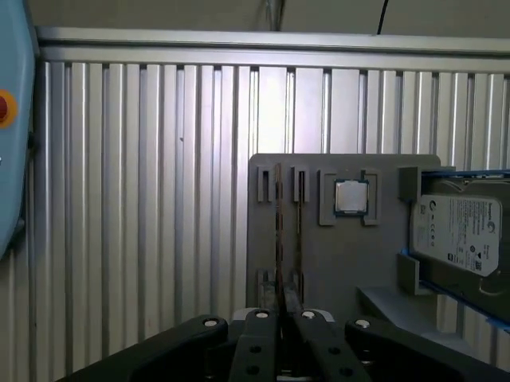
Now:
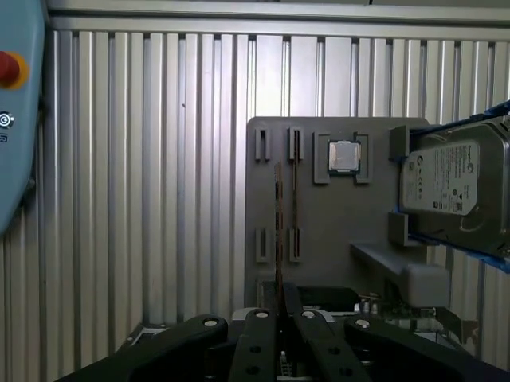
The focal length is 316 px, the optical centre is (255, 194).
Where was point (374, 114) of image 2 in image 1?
[382, 149]
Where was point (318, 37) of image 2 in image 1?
[324, 68]
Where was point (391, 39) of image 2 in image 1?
[401, 71]
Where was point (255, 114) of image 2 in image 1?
[257, 148]
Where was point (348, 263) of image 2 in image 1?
[355, 307]
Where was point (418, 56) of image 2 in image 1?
[430, 88]
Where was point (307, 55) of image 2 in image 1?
[313, 87]
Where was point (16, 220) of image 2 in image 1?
[4, 261]
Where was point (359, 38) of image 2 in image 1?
[368, 70]
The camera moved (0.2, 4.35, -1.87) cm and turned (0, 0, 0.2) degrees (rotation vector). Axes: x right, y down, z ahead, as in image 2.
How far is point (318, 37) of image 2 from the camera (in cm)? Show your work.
Match in image 1: (324, 68)
Lens distortion: small
Without the rotation = (324, 68) rotated by (0, 0, -0.2) degrees = (324, 68)
Disparity in y = 68 - 37 = 31 px
Pixels from centre = 68 - 194 = -126 px
Depth = (focal length * move down - pixels from centre * move ahead) / disparity = (316 * 4.35 - (-126) * (-1.87)) / 31 = (1374.6 - 235.62) / 31 = 1138.98 / 31 = 36.7 cm
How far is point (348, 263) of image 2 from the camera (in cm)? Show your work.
Match in image 1: (355, 307)
Lens distortion: small
Without the rotation = (355, 307) rotated by (0, 0, -0.2) degrees = (355, 307)
Disparity in y = 307 - 263 = 44 px
Pixels from centre = 307 - 194 = 113 px
Depth = (focal length * move down - pixels from centre * move ahead) / disparity = (316 * 4.35 - 113 * (-1.87)) / 44 = (1374.6 - (-211.31)) / 44 = 1585.91 / 44 = 36.0 cm
